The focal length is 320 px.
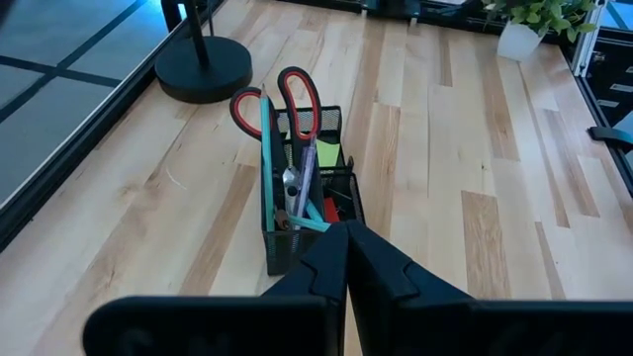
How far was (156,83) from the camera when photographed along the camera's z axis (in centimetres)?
51.1

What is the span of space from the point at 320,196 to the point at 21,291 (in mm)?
306

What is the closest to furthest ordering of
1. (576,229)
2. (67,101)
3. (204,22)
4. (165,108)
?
(576,229)
(165,108)
(204,22)
(67,101)

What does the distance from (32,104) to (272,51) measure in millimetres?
1717

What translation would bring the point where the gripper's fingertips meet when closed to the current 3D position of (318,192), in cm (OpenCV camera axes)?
(-1.0, -0.8, 19.0)

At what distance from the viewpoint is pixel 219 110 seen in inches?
19.10

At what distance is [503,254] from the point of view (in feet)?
1.21

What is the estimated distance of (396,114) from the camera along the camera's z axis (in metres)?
0.50

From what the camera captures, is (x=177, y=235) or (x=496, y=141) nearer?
(x=177, y=235)

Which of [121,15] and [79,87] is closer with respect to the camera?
[79,87]

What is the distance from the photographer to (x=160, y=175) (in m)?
0.40

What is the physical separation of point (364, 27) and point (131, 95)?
464mm

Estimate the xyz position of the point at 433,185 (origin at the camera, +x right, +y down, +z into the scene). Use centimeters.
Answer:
(15.2, 0.6, 42.3)

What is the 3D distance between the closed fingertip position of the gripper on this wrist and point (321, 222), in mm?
159

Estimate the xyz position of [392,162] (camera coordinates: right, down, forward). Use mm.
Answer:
(102, -25, 443)

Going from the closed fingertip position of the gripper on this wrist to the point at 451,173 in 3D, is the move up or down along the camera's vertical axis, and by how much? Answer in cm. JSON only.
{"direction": "up", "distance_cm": 2.9}

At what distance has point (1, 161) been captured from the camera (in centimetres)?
138.7

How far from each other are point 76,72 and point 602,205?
2.30m

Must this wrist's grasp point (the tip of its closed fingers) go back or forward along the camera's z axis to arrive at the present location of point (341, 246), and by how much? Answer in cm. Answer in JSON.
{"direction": "back", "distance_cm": 2.6}

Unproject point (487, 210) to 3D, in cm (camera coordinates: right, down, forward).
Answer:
(21.4, 3.7, 40.5)

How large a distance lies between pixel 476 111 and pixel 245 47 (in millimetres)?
421

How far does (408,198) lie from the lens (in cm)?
40.8

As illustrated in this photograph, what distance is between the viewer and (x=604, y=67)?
685mm

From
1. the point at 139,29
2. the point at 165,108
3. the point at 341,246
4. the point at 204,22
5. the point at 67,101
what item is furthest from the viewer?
the point at 139,29

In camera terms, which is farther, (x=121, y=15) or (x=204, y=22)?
(x=121, y=15)

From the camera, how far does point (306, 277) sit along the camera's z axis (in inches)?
2.63

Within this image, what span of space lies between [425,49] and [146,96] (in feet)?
1.68
